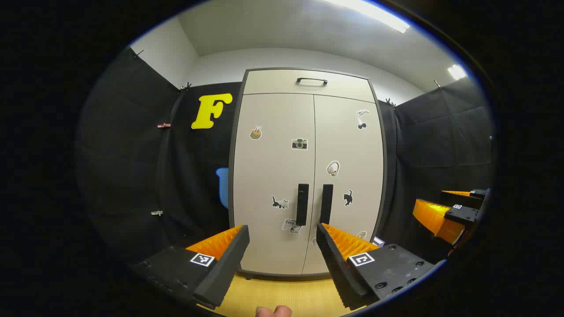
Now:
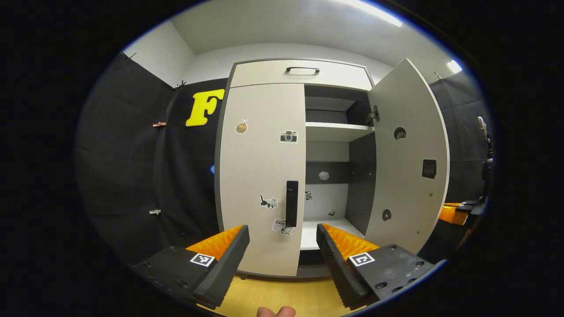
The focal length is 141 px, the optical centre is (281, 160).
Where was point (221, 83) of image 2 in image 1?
[227, 87]
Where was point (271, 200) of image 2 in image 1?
[282, 202]
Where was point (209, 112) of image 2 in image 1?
[216, 115]
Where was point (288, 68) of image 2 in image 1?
[298, 79]
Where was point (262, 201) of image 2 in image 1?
[274, 203]
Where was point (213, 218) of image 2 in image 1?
[217, 220]
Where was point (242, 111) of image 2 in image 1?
[256, 118]
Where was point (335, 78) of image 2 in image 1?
[341, 89]
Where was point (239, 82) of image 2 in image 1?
[252, 89]
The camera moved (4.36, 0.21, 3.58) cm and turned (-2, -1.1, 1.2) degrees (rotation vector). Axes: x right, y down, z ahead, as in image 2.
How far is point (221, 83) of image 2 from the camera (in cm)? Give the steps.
Same point in image 1: (227, 87)
Lens distortion: too large to triangulate
Estimated depth ≈ 87.0 cm
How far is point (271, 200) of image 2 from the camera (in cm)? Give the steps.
Same point in image 1: (282, 202)
Lens distortion: too large to triangulate
Estimated depth ≈ 38.6 cm
